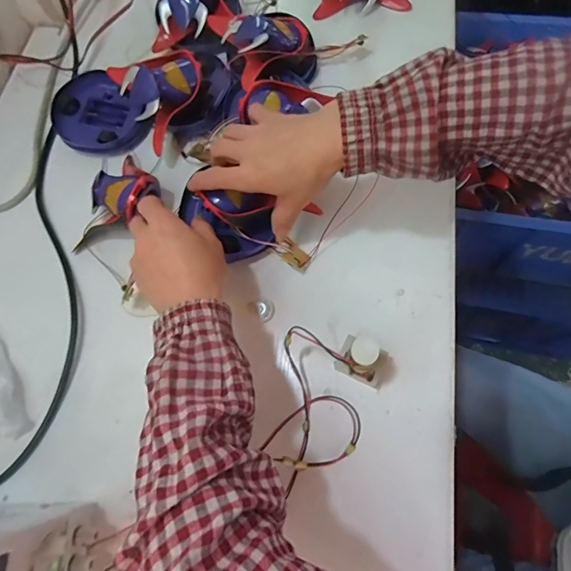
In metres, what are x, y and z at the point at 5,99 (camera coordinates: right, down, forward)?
(-0.368, -0.248, 0.541)

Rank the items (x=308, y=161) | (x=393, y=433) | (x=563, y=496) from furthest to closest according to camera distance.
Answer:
(x=563, y=496) > (x=393, y=433) > (x=308, y=161)

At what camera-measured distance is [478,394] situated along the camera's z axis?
55.9 centimetres

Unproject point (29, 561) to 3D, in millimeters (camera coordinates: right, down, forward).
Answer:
(-171, 185, 298)

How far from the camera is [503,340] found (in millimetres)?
1003

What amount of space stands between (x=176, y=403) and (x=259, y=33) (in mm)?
391

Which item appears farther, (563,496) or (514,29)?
(514,29)

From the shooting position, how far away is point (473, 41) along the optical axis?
636 millimetres

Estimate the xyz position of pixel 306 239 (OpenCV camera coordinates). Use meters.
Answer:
(0.024, -0.051, 0.421)

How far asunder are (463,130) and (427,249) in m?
0.154

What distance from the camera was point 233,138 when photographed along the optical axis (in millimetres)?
357

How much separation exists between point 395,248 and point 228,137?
20.0 centimetres

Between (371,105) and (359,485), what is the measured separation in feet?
1.032

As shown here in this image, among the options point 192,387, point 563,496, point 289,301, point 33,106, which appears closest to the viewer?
point 192,387

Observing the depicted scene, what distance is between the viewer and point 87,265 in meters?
0.448

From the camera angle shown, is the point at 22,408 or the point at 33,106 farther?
the point at 33,106

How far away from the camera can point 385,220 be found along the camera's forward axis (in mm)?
413

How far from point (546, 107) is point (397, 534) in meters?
0.348

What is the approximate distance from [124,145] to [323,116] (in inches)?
11.63

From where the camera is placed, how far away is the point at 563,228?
513mm

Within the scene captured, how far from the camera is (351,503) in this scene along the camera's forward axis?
0.347 meters

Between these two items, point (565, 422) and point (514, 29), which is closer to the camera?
point (565, 422)

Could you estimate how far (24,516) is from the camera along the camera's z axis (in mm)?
372
